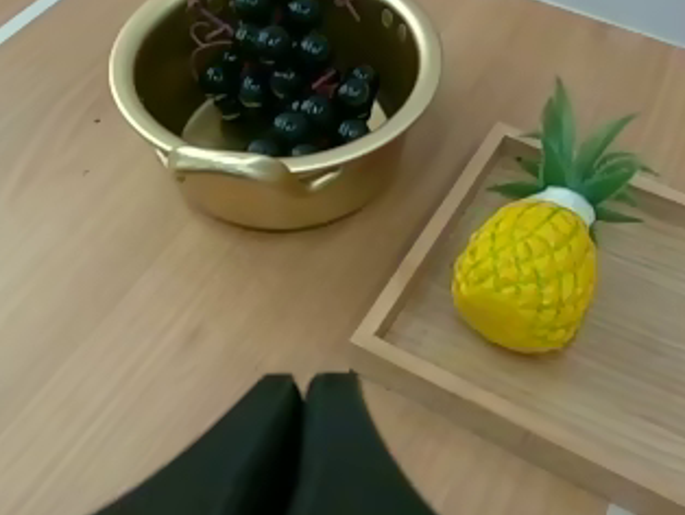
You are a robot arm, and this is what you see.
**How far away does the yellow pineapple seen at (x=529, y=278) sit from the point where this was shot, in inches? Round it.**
Approx. 14 in.

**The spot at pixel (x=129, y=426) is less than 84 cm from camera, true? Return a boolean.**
True

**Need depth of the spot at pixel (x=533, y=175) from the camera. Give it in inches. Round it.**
Approx. 18 in.

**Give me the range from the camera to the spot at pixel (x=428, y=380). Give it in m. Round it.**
Approx. 0.36 m.

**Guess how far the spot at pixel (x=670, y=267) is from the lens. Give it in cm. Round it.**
Approx. 41 cm.

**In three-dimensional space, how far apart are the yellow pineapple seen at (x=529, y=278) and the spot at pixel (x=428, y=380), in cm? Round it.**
Approx. 6 cm.

